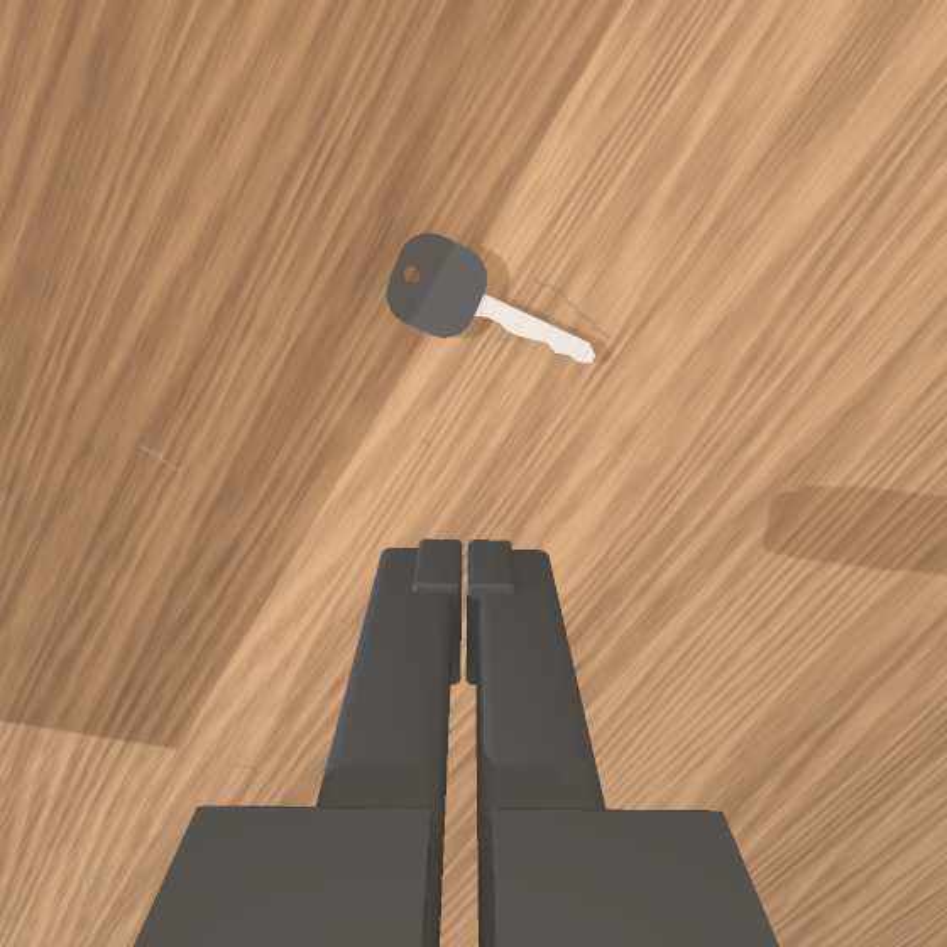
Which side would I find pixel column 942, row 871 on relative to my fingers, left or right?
right
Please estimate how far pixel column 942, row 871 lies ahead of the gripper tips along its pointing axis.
6.0 cm
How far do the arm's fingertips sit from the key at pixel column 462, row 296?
7.0 cm
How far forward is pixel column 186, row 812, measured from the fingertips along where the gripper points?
5.3 cm
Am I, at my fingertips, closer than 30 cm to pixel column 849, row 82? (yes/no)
yes
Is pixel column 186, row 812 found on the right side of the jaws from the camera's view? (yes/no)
no
